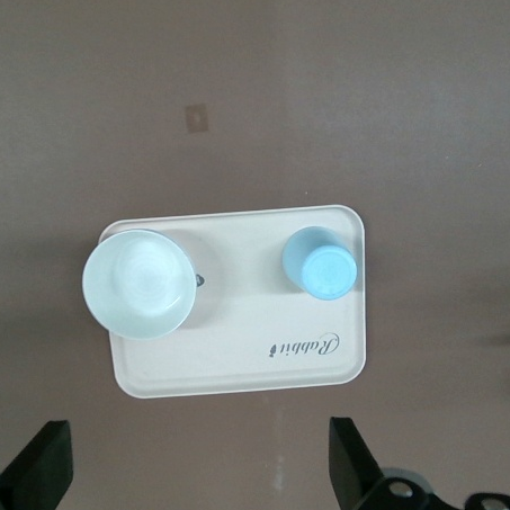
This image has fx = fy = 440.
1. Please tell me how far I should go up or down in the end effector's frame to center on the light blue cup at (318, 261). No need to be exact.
4 centimetres up
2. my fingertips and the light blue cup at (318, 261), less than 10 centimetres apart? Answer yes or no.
No
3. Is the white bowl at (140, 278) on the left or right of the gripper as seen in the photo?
Left
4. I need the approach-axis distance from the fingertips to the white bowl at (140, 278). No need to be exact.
~34 centimetres
